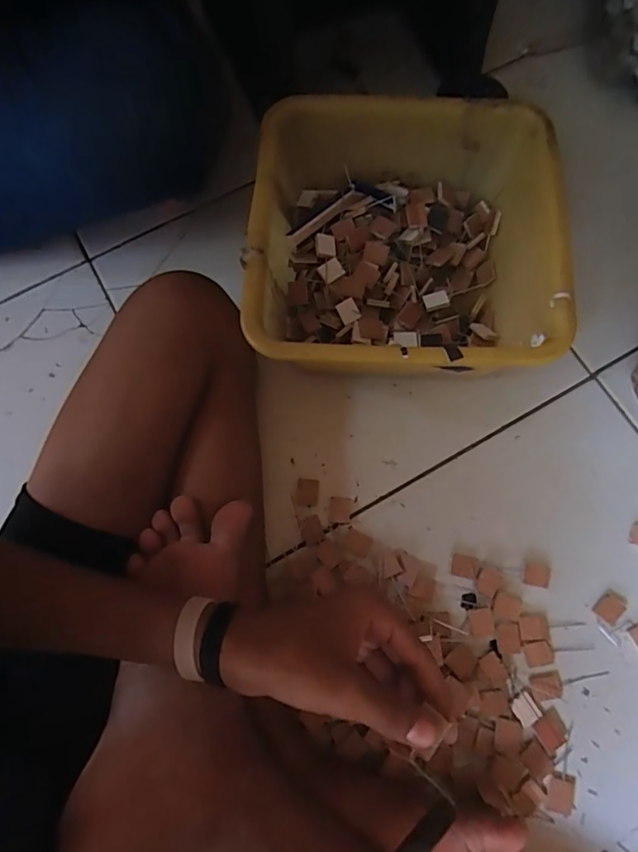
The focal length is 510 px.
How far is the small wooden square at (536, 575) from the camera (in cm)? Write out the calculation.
Opposite edges: (522, 574), (550, 574)
Physical span ≈ 2.6 cm
Apparent span = 550 − 522 = 28 px
Distance = focal length × physical span / apparent span = 510 × 2.6 / 28 = 47.4 cm
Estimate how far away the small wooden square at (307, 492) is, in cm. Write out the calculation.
Opposite edges: (307, 478), (307, 507)
Physical span ≈ 2.8 cm
Apparent span = 507 − 478 = 29 px
Distance = focal length × physical span / apparent span = 510 × 2.8 / 29 = 49.2 cm
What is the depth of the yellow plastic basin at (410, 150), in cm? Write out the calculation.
Opposite edges: (242, 253), (571, 253)
Physical span ≈ 31.9 cm
Apparent span = 571 − 242 = 329 px
Distance = focal length × physical span / apparent span = 510 × 31.9 / 329 = 49.4 cm
